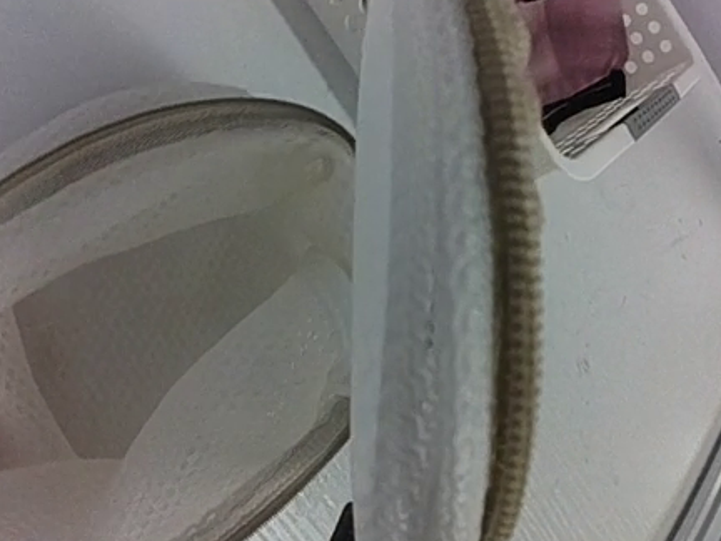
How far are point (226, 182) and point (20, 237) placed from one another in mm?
85

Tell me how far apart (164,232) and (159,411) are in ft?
0.219

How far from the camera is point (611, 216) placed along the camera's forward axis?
1.155ft

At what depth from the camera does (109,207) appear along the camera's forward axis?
0.653ft

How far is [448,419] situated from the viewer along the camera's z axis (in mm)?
59

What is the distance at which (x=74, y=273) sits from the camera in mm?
188

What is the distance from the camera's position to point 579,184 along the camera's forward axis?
34.2 centimetres

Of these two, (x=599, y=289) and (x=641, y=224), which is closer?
(x=599, y=289)

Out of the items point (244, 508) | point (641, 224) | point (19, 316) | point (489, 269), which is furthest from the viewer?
point (641, 224)

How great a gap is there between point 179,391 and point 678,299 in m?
0.344

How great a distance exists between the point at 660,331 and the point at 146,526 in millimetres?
330

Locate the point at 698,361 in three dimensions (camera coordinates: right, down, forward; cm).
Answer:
(24.8, 7.1, 36.8)

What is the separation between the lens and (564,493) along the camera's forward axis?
277 mm

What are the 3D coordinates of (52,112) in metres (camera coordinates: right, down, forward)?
(-0.124, -0.061, 0.200)

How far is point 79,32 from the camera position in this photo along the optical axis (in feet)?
0.692

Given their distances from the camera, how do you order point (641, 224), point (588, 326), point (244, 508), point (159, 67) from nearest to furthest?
point (244, 508) → point (159, 67) → point (588, 326) → point (641, 224)

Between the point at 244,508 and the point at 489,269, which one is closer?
the point at 489,269

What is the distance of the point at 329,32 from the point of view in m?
0.269

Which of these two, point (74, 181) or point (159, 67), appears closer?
point (74, 181)

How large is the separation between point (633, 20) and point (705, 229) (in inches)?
7.65

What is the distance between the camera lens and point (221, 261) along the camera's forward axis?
21.9 centimetres

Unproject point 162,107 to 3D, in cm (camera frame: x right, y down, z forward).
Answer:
(-8.3, -6.7, 22.2)

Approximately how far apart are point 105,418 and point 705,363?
1.298ft
